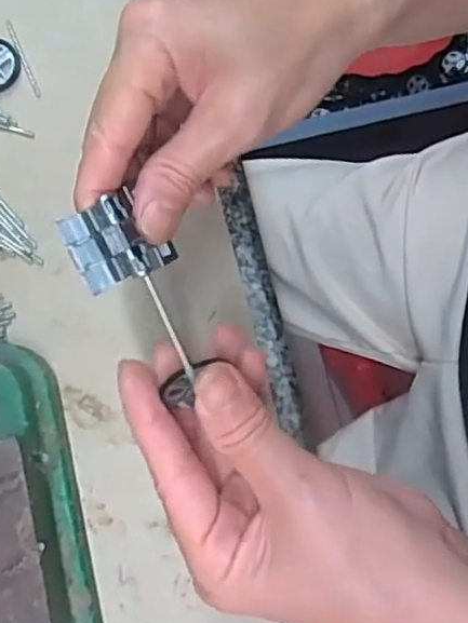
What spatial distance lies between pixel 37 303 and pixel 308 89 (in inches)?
6.18

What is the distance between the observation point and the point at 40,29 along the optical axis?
0.34 metres

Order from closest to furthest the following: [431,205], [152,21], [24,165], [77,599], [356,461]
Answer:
1. [152,21]
2. [77,599]
3. [24,165]
4. [431,205]
5. [356,461]

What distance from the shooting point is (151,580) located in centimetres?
30.0

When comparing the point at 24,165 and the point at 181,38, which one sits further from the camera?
the point at 24,165

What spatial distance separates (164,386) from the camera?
0.845ft

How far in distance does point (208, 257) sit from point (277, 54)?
113 mm

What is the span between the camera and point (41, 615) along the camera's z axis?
260 millimetres

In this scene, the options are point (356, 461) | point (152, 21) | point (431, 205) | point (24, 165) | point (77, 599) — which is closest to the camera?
point (152, 21)

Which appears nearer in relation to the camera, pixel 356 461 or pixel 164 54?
pixel 164 54

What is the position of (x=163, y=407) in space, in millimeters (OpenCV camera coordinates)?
(-24, 32, 244)

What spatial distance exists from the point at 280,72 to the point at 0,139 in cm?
16.0

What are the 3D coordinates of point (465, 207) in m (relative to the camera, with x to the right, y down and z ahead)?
(0.160, -0.072, 0.493)

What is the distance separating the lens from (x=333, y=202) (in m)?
0.53

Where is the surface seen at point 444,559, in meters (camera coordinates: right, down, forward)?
(0.066, 0.078, 0.232)

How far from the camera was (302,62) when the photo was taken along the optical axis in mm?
235

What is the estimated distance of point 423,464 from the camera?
526mm

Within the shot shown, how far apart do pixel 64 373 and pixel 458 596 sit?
0.18 metres

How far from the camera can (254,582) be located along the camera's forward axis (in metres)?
0.24

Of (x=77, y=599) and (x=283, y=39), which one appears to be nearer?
(x=283, y=39)

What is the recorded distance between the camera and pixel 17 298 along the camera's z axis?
320mm

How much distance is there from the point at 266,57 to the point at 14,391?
6.41 inches

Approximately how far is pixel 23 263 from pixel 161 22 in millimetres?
142
